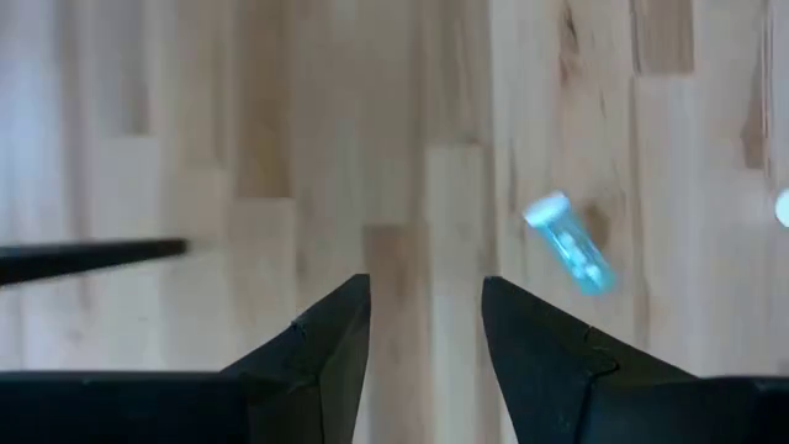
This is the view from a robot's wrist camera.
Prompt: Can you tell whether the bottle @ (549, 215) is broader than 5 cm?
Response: No

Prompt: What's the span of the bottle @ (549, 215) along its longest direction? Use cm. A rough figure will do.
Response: 7 cm

